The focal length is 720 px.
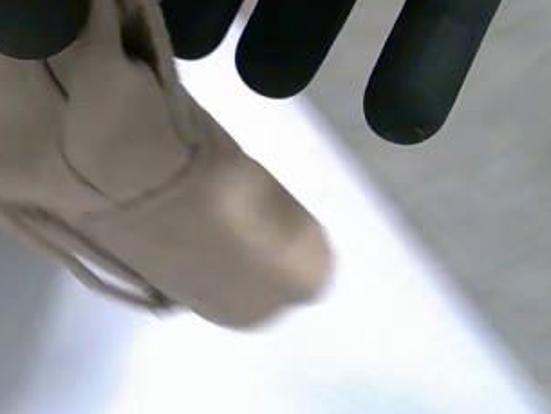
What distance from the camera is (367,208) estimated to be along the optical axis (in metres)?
0.670

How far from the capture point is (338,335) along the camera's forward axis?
0.562 m

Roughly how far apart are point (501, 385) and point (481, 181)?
183mm

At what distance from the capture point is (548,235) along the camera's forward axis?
0.660 metres

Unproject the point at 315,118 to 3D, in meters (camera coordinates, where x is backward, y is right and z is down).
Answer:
(-0.684, 0.037, -0.085)

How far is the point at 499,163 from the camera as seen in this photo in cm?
65.6

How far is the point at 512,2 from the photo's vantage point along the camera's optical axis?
0.609m

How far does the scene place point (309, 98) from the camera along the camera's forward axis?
696 mm

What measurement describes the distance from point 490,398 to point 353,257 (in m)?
0.176

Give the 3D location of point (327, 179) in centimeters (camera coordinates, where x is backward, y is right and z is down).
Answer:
(-64.8, 4.5, -2.5)

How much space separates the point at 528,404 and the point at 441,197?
20.1 centimetres

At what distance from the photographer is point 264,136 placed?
61.3 cm

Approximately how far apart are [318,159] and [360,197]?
0.177ft

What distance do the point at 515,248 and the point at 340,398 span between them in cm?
24.1

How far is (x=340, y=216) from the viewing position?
2.079 feet

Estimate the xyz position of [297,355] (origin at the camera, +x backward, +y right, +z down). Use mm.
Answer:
(-520, 14, 102)

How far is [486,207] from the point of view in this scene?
2.203ft
